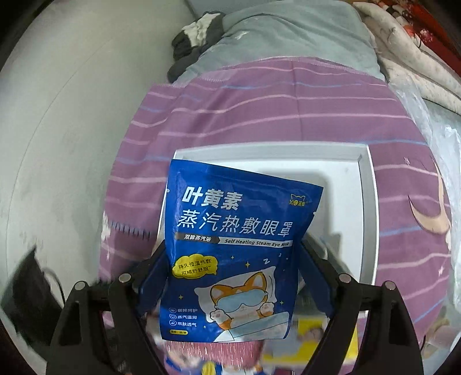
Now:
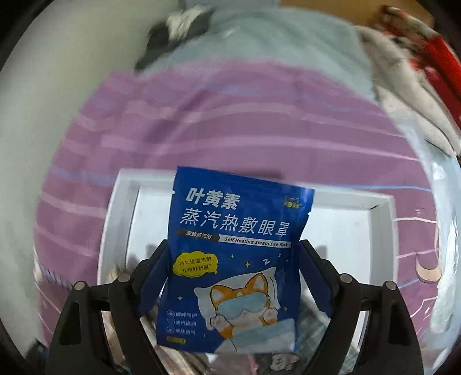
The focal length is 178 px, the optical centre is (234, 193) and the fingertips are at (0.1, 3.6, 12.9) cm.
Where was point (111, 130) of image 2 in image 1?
[165, 125]
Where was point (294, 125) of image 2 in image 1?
[291, 104]
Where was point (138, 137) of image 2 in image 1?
[185, 127]
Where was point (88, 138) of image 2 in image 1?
[146, 133]
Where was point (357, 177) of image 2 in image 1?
[344, 137]
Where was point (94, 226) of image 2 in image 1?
[159, 188]
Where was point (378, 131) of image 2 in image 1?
[365, 98]
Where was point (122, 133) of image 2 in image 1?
[172, 127]
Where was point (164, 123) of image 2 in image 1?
[202, 116]
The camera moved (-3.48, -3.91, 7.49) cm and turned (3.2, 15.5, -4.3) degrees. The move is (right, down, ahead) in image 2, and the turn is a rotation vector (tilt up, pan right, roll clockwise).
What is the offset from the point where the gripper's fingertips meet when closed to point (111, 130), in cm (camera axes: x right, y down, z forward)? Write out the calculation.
Same point in image 1: (165, 125)
Lens distortion: too large to triangulate
Depth ≈ 15.4 cm
Right of the camera ≈ -13.7 cm
Down from the camera ≈ -7.0 cm
Offset = (right, down, depth) − fingertips = (-13.7, -7.0, 15.4) − (0.1, 3.6, 12.9) = (-13.8, -10.6, 2.5) cm
If I closed now, would that point be between the fingertips? no
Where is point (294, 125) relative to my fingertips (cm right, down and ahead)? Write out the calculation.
Same point in image 1: (291, 104)
Lens distortion: too large to triangulate
Depth ≈ 16.1 cm
Right of the camera ≈ 6.0 cm
Down from the camera ≈ -6.8 cm
Offset = (right, down, depth) − fingertips = (6.0, -6.8, 16.1) − (0.1, 3.6, 12.9) = (5.9, -10.4, 3.2) cm
If I closed now, would that point be between the fingertips? no
